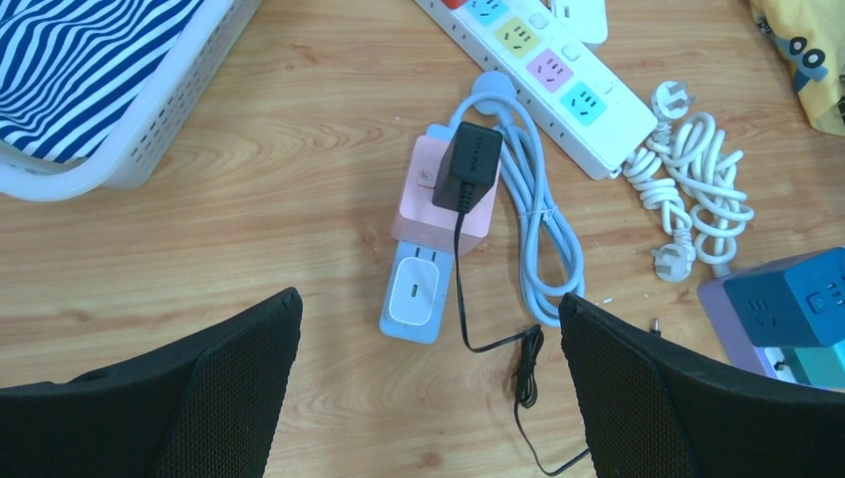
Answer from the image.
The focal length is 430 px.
- Would the black adapter seen at (467, 171) need a longer hook than the white power strip seen at (582, 105) to pull it in to the camera? Answer in JSON.
- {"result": "no"}
- Which side edge of the image, left or right, would the white power strip seen at (582, 105) reach first if pushed sideways along the shortest route out? Answer in JSON.
- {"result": "right"}
- In a left-right flipped copy of this picture, which side would the pink socket block seen at (423, 223) be on relative to the white power strip seen at (582, 105), left or right? Answer in JSON.
- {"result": "right"}
- Does the white power strip seen at (582, 105) fall short of being as far from the camera as the black adapter seen at (467, 171)? Answer in JSON.
- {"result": "no"}
